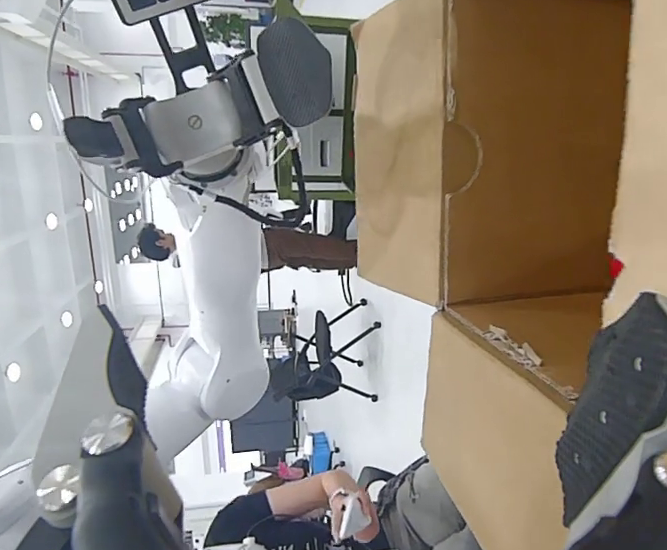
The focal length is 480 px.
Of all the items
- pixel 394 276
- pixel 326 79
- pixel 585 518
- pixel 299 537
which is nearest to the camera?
pixel 585 518

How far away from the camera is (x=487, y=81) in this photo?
359 mm

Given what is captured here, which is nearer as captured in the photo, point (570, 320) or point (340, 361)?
point (570, 320)

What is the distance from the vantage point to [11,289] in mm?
5369

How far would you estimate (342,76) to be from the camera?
188.2 centimetres

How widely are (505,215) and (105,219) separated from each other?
22.552 ft

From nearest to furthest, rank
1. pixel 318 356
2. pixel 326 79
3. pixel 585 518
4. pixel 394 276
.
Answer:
pixel 585 518
pixel 326 79
pixel 394 276
pixel 318 356

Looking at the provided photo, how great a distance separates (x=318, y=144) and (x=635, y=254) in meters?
1.995

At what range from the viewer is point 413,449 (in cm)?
257.0

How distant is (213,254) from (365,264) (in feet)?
0.475

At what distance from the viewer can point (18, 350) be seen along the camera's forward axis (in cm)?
543.3

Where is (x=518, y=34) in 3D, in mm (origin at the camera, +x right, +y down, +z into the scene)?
(138, -182, 349)

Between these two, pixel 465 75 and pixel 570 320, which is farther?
pixel 465 75

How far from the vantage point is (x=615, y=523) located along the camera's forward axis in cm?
6.1

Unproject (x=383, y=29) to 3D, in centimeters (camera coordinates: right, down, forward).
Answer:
(4.0, -20.5, 39.5)

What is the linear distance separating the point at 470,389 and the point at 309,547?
958 millimetres

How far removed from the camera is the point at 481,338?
298 millimetres

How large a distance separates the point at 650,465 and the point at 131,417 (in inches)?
3.37

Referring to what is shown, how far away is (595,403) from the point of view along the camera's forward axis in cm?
8.4

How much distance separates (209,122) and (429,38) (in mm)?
174

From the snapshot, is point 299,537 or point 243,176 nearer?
point 243,176

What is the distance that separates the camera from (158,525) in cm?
7.2

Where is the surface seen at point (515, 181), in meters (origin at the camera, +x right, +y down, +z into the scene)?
(0.149, -0.077, 0.385)
